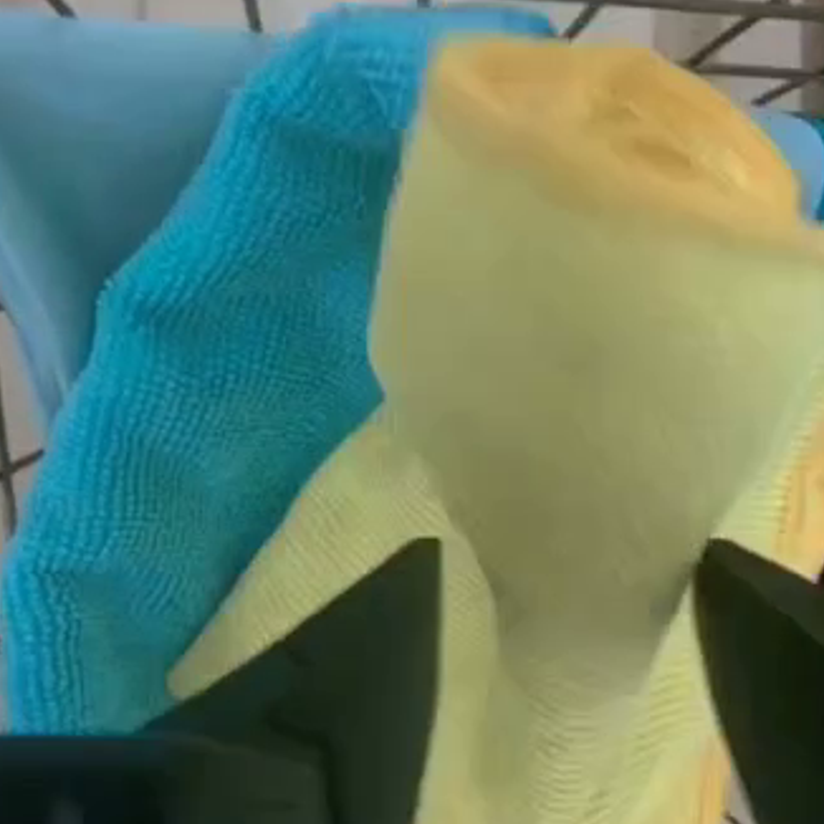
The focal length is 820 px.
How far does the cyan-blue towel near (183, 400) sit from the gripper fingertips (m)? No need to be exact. About 0.07 metres.
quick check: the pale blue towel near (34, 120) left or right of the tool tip Left.
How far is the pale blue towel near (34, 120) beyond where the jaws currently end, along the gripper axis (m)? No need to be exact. About 0.03 metres.
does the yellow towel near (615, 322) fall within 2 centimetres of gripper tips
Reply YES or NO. NO.
